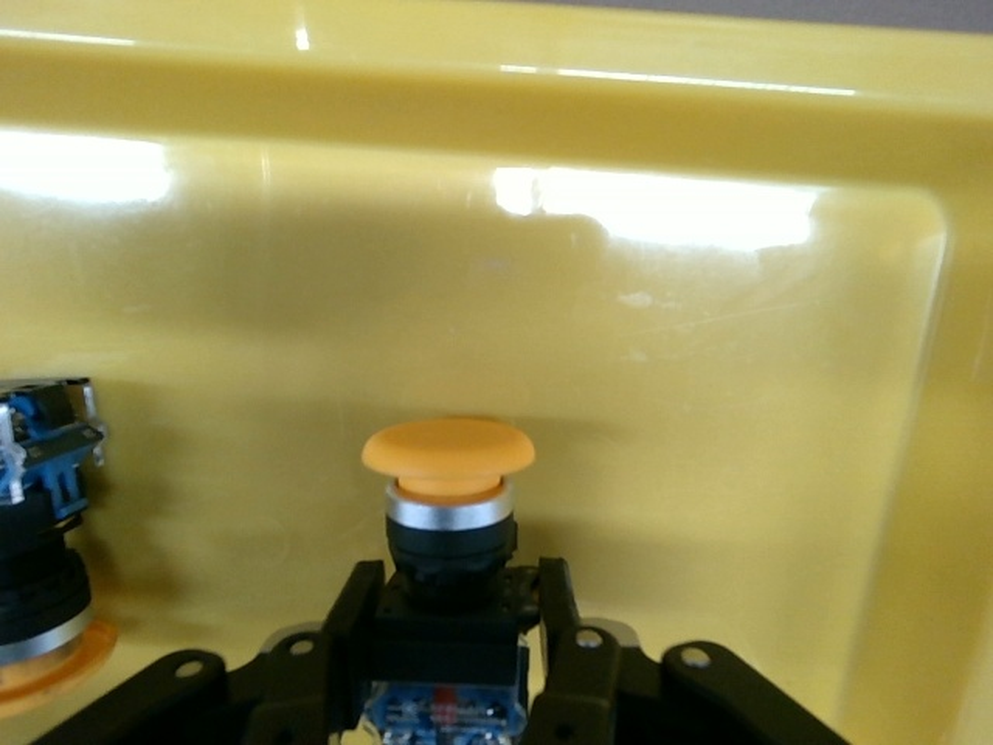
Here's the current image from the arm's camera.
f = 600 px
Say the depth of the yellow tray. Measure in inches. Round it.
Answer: 6 inches.
